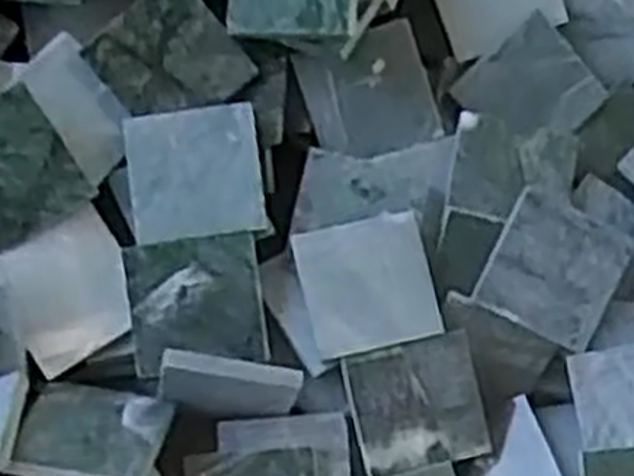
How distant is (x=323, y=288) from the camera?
41.2 centimetres

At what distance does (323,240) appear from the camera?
418 millimetres

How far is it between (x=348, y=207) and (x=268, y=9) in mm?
78

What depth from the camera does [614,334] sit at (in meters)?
0.42

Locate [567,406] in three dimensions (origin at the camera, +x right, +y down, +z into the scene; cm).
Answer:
(9.8, 6.6, 42.6)

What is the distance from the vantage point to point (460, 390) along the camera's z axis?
0.42 metres

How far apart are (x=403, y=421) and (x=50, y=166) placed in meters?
0.16

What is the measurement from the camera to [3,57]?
43.6 centimetres

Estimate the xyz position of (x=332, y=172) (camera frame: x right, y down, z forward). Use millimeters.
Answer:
(6, -24, 430)

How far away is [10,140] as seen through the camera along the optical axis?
1.356 ft

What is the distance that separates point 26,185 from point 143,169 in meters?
0.04

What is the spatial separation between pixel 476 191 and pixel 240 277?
0.323 feet

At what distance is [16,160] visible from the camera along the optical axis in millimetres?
413

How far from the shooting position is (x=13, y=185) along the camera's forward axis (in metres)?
0.41

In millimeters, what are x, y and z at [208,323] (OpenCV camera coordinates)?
(-39, 32, 412)

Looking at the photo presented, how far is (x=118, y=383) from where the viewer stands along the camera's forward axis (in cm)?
41.5

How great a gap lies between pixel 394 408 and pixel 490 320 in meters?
0.05
